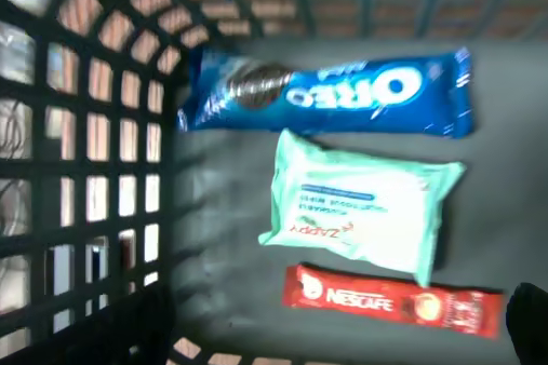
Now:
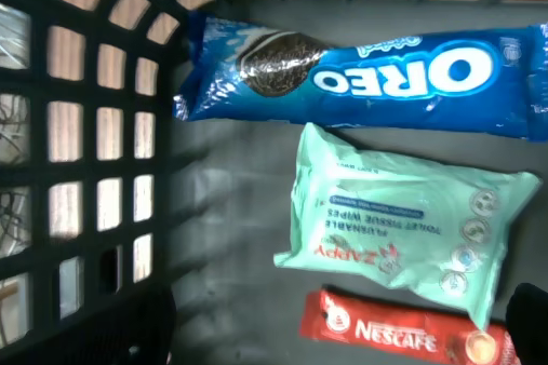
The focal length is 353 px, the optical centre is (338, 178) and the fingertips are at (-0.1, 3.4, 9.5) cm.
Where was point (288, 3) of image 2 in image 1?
[265, 39]
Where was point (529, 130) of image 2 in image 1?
[451, 130]
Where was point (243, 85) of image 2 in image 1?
[232, 103]
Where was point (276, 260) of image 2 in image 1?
[260, 239]
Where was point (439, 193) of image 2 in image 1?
[386, 180]
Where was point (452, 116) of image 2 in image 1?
[392, 121]
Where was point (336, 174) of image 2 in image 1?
[306, 168]
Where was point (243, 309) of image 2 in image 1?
[234, 285]
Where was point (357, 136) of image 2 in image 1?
[321, 140]
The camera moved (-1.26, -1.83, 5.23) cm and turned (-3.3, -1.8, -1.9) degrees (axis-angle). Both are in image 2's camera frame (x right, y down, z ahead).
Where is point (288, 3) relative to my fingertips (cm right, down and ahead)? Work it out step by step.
Match in image 1: (265, 39)
Lens distortion: small
With the camera's turn undone = (265, 39) rotated by (3.3, 1.8, 1.9) degrees = (280, 14)
Shift in y = 14 - 3 = 11 px
Pixels from centre = 14 - 178 = -164 px
Depth = (focal length · move down - pixels from centre · move ahead) / shift = (353 · (-1.83) - (-164) · 5.23) / 11 = (-645.99 - (-857.72)) / 11 = 211.73 / 11 = 19.2 cm
Right of the camera = (x - centre x) · depth / focal length = (288 - 338) · 19.2 / 353 = -2.7 cm
Down from the camera = (y - centre y) · depth / focal length = (3 - 178) · 19.2 / 353 = -9.5 cm
From the fingertips = (right, down, depth) - fingertips = (-2.7, -9.5, 19.2) - (-0.1, 3.4, 9.5) = (-2.6, -12.9, 9.7) cm
Between the fingers? no
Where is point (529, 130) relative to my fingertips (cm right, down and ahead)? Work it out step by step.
Match in image 1: (451, 130)
Lens distortion: small
With the camera's turn undone = (451, 130) rotated by (3.3, 1.8, 1.9) degrees = (466, 113)
Shift in x = 466 - 529 = -63 px
Pixels from centre = 466 - 338 = 128 px
Depth = (focal length · move right - pixels from centre · move ahead) / shift = (353 · (-1.26) - 128 · 5.23) / (-63) = (-444.78 - 669.44) / (-63) = -1114.22 / (-63) = 17.7 cm
Right of the camera = (x - centre x) · depth / focal length = (529 - 338) · 17.7 / 353 = 9.6 cm
Down from the camera = (y - centre y) · depth / focal length = (130 - 178) · 17.7 / 353 = -2.4 cm
From the fingertips = (right, down, depth) - fingertips = (9.6, -2.4, 17.7) - (-0.1, 3.4, 9.5) = (9.7, -5.8, 8.2) cm
Between the fingers? no
